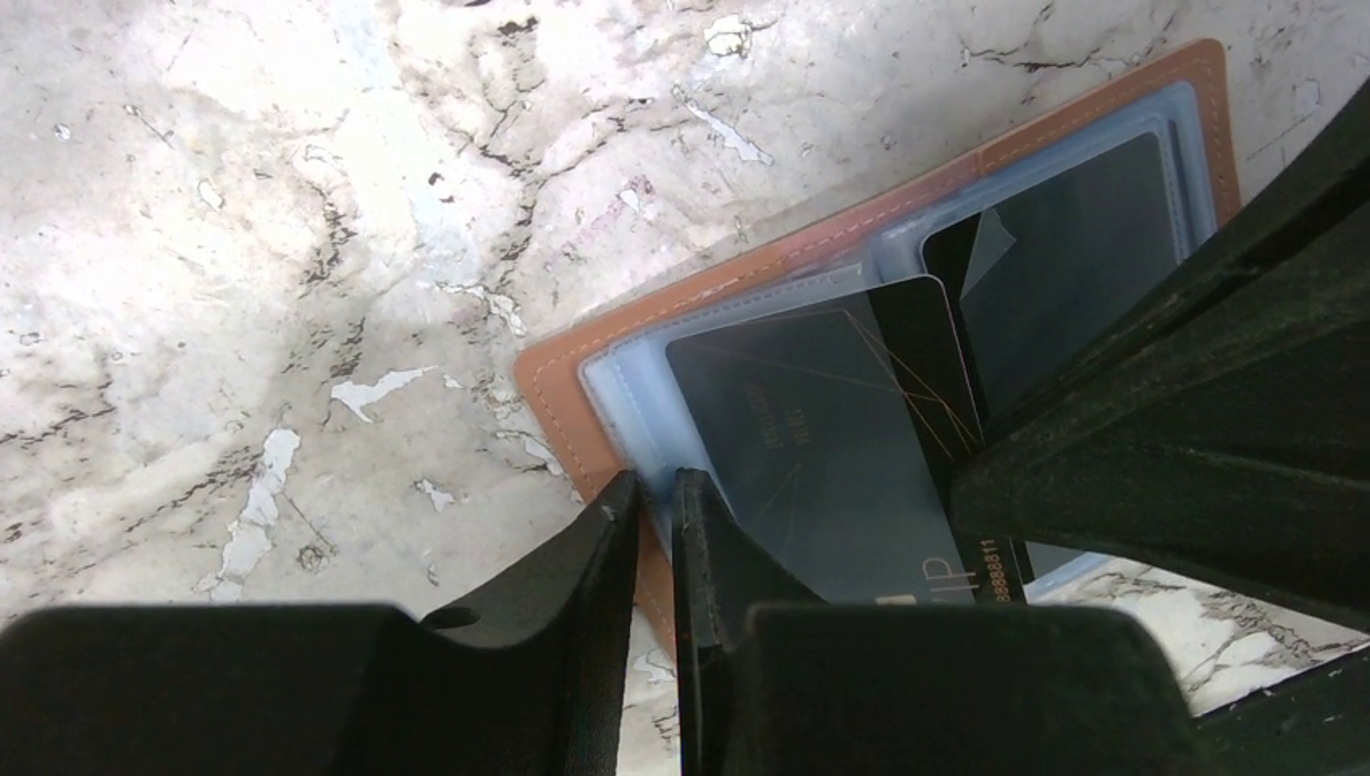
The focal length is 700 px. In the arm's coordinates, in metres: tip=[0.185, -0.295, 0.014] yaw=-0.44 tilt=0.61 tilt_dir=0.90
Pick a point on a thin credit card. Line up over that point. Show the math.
Thin credit card: pixel (824, 388)
Where the gripper would land: (653, 471)
Gap right in the image ≈ 0.034 m
Gap up in the image ≈ 0.021 m
Image right, in the arm's axes = (cos(yaw), sin(yaw)) = (cos(-0.44), sin(-0.44)) = (0.905, -0.426)
Image up, in the arm's axes = (-sin(yaw), cos(yaw)) = (0.426, 0.905)
Move = gap right × image right + gap up × image up = 0.034 × (0.905, -0.426) + 0.021 × (0.426, 0.905) = (0.040, 0.005) m
Goal = tip + move = (0.185, -0.295) + (0.040, 0.005) = (0.225, -0.290) m
Distance to move = √(0.040² + 0.005²) = 0.040 m
Lined up to begin with (within 0.02 m)? 0.040 ≥ 0.02, so no
